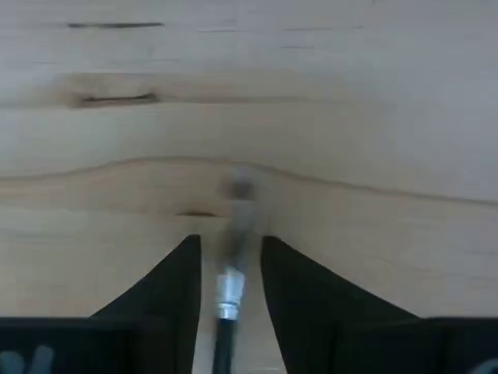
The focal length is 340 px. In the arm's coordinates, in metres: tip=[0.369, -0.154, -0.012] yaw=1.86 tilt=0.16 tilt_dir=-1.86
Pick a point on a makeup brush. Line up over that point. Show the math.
Makeup brush: at (228, 286)
Where the gripper would land: (231, 245)
Gap right in the image ≈ -0.001 m
Gap up in the image ≈ -0.013 m
Image right, in the arm's axes = (cos(yaw), sin(yaw)) = (cos(1.86), sin(1.86)) = (-0.285, 0.958)
Image up, in the arm's axes = (-sin(yaw), cos(yaw)) = (-0.958, -0.285)
Move = gap right × image right + gap up × image up = -0.001 × (-0.285, 0.958) + (-0.013) × (-0.958, -0.285) = (0.013, 0.003) m
New position = tip + move = (0.369, -0.154) + (0.013, 0.003) = (0.382, -0.151) m
Length of the move = √(0.013² + 0.003²) = 0.013 m
Lined up before the move (within 0.02 m)? 0.013 < 0.02, so yes
